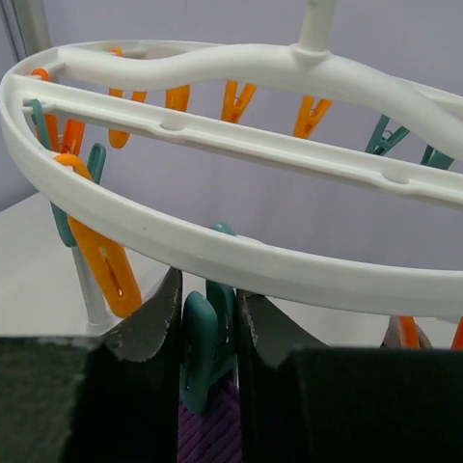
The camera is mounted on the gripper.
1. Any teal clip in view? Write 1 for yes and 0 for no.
1
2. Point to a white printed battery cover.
can't see any white printed battery cover
